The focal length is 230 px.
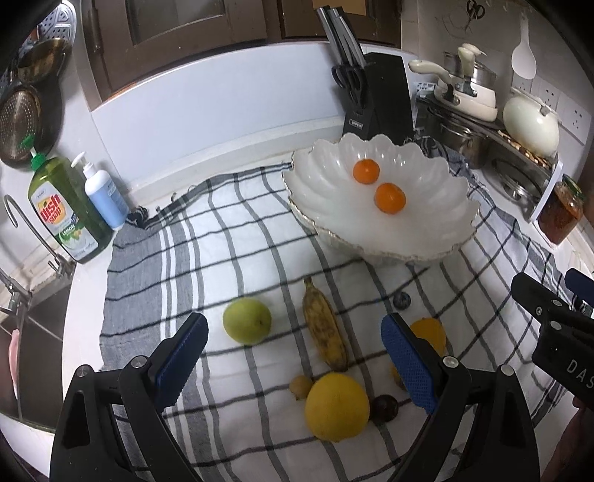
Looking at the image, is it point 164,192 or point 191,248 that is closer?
point 191,248

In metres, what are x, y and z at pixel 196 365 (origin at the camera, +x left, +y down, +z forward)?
(0.108, 0.125, 0.213)

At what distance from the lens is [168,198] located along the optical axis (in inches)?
16.61

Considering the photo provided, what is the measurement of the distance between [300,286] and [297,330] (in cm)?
5.5

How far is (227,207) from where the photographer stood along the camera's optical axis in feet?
1.234

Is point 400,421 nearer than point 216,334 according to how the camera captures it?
Yes

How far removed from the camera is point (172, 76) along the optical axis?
0.275 metres

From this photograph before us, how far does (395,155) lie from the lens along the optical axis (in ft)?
1.181

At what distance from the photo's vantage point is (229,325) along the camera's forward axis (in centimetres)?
20.5

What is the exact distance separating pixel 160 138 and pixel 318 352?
1.499ft

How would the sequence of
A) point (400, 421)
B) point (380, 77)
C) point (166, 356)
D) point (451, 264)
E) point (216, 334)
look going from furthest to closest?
point (380, 77)
point (451, 264)
point (216, 334)
point (400, 421)
point (166, 356)

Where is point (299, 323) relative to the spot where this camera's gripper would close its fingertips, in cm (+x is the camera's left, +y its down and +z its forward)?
(-0.6, 4.2, 10.9)

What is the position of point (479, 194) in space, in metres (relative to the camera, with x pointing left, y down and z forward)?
(-0.370, -0.116, 0.333)

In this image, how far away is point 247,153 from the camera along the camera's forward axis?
0.447m

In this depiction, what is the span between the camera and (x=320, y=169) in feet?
1.187

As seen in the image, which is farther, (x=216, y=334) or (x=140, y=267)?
(x=140, y=267)

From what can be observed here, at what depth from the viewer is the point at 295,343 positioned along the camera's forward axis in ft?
0.739

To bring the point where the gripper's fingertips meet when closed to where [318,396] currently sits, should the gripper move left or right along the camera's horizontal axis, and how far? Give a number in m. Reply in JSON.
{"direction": "right", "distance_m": 0.019}

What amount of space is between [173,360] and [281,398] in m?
0.160

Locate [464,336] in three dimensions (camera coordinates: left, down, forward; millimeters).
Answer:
(-200, 99, 200)

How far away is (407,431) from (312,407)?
109 millimetres

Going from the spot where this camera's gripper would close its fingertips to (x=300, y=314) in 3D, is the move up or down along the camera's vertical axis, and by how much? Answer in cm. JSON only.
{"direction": "down", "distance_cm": 3.4}

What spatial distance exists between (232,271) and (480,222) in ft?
1.361

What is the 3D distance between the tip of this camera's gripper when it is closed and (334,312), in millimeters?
107

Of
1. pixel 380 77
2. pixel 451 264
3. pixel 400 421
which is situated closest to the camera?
pixel 400 421

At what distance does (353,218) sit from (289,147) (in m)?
0.259

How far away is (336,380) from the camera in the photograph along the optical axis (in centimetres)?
16.3
